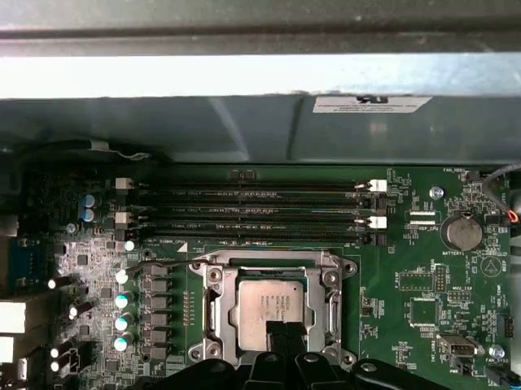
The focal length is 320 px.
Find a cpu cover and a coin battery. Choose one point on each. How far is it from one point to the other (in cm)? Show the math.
Cpu cover: pixel (213, 302), depth ≈ 19.4 cm
Coin battery: pixel (462, 234), depth ≈ 18.8 cm
Offset across the image ≈ 15.3 cm
Depth offset = 19.4 - 18.8 = 0.6 cm
Straight-line distance = sqrt(offset across the image^2 + depth offset^2) = sqrt(15.3^2 + 0.6^2) = 15.3 cm
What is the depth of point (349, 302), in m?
0.196
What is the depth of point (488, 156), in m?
0.170
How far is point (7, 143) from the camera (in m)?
0.148
